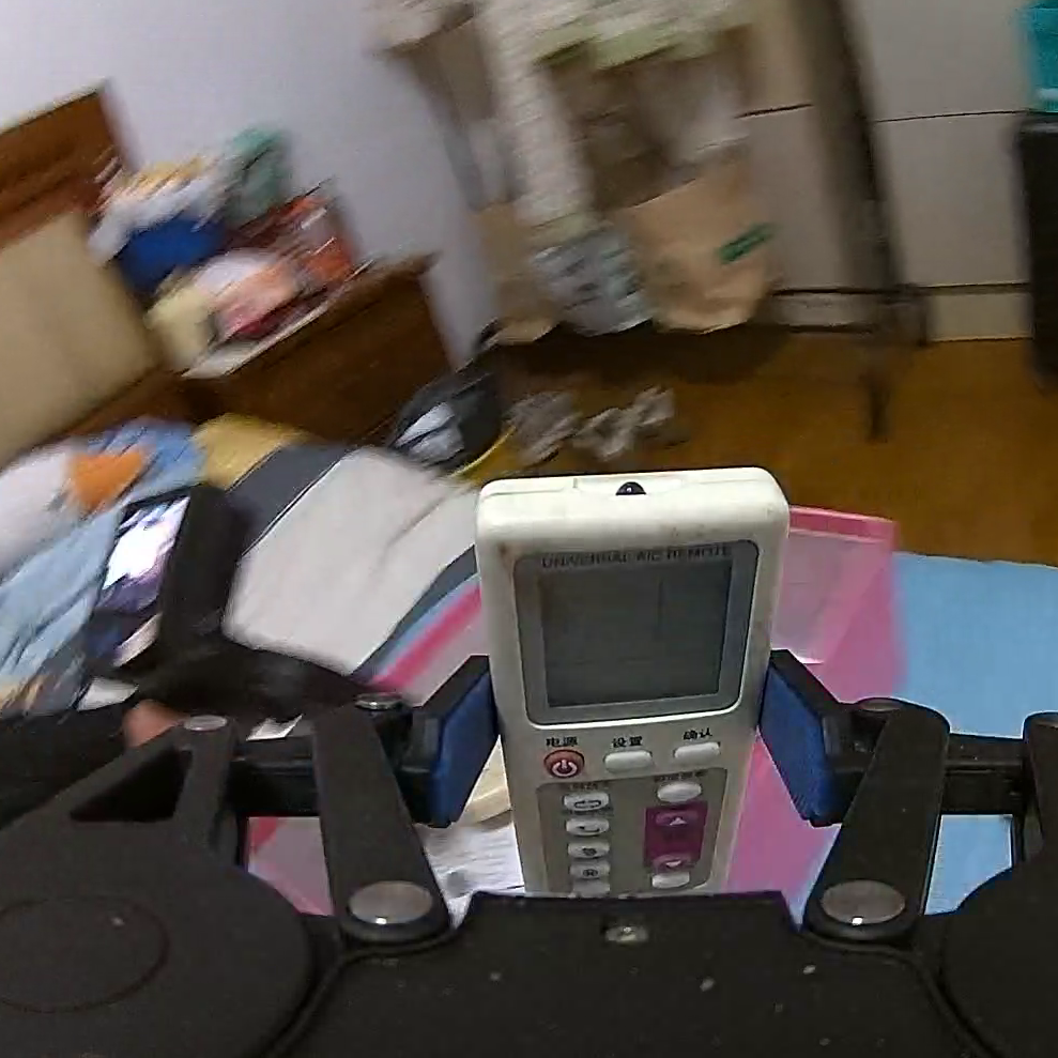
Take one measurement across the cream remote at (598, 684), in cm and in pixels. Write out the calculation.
True size ≈ 4.0 cm
Opposite edges: (494, 690), (763, 677)
Size in pixels = √((763 − 494)² + (690 − 677)²) = 269 px
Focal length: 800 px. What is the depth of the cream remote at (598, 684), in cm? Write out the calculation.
Distance from the camera = focal length × true size / size in pixels = 800 × 4.0 / 269 = 11.9 cm
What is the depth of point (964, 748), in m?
0.086
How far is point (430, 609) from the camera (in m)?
0.603
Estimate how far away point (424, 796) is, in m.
0.094
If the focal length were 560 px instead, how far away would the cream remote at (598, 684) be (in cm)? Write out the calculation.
Distance from the camera = focal length × true size / size in pixels = 560 × 4.0 / 269 = 8.3 cm
